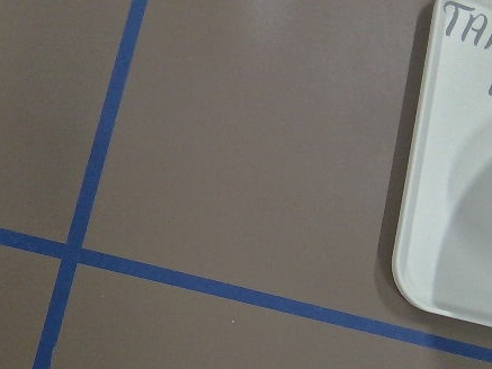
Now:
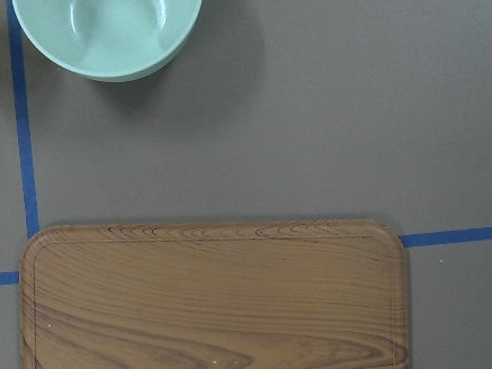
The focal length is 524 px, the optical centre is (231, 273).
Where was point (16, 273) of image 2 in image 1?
out of view
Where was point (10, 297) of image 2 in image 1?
out of view
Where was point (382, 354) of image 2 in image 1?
out of view
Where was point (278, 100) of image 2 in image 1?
out of view
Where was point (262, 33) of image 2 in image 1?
out of view
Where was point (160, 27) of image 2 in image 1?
out of view
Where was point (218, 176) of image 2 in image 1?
out of view
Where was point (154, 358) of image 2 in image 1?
out of view
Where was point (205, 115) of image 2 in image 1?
out of view
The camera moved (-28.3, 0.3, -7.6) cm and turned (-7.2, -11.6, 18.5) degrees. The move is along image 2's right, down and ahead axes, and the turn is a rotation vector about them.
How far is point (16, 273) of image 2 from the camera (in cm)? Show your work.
Match in image 1: out of view, so can't triangulate
Depth ≈ 42.1 cm
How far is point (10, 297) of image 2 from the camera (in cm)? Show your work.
Match in image 1: out of view, so can't triangulate
Depth ≈ 42.1 cm
